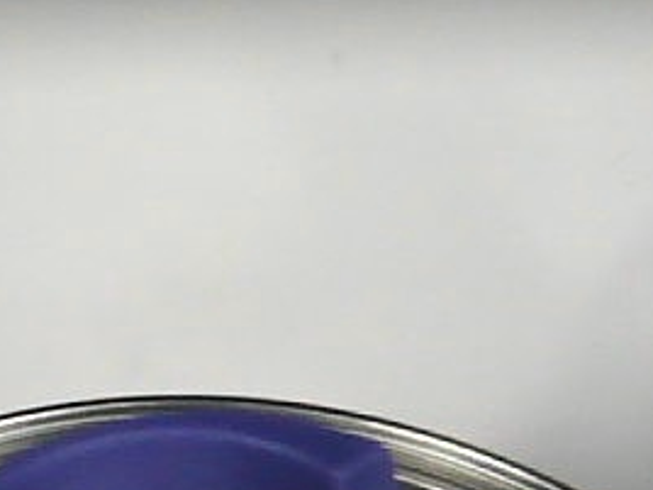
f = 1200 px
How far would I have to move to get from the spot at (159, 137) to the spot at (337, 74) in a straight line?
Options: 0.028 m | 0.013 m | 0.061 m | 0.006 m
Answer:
0.061 m
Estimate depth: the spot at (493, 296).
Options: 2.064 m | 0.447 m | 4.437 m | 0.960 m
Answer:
0.447 m
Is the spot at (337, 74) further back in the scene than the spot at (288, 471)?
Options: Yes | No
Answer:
Yes
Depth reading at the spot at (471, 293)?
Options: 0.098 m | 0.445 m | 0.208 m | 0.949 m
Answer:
0.445 m
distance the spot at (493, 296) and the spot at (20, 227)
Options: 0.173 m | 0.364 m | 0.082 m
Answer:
0.173 m
